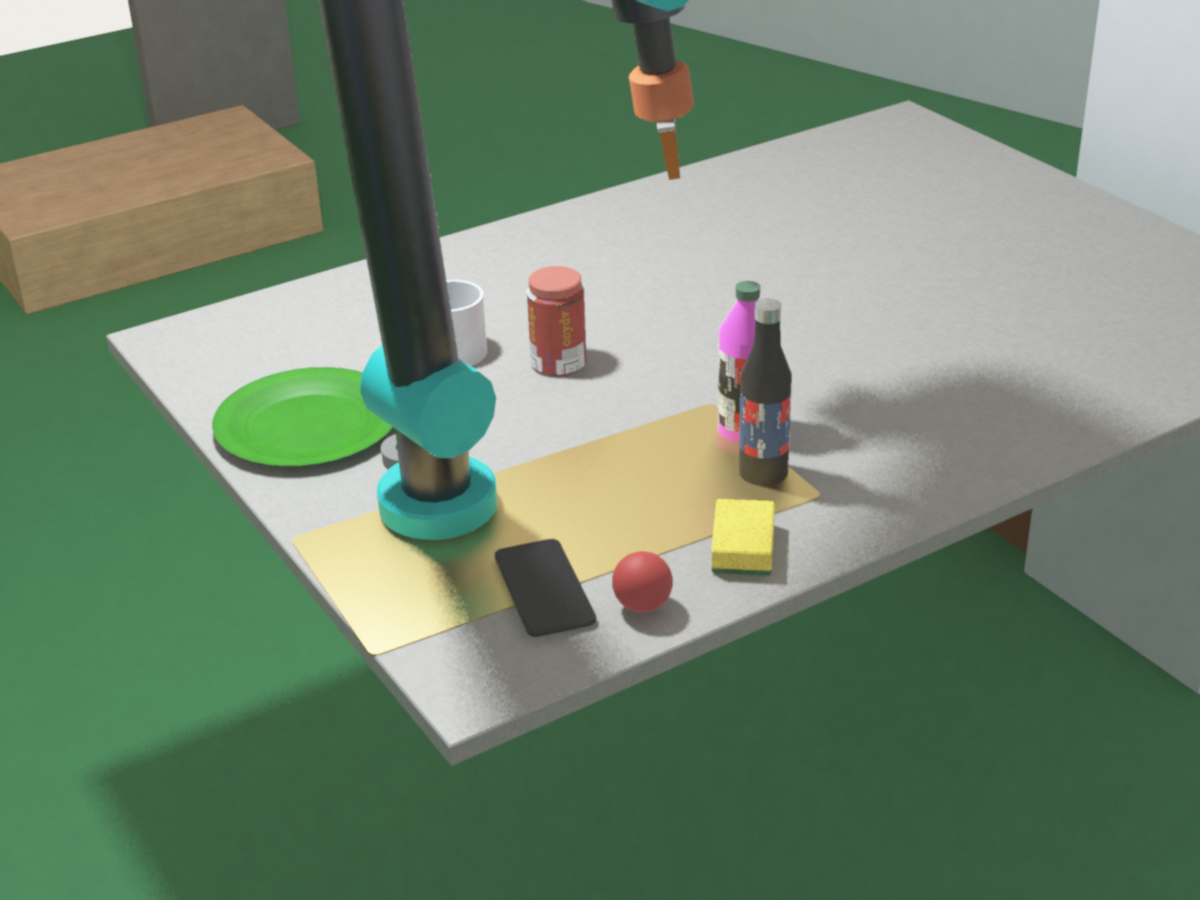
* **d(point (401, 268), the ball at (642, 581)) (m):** 0.42
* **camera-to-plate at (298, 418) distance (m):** 2.25
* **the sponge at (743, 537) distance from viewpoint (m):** 1.96
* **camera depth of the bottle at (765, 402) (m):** 2.04
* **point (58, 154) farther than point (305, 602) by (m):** 1.34
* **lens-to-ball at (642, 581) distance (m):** 1.86
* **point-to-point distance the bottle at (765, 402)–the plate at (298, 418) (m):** 0.62
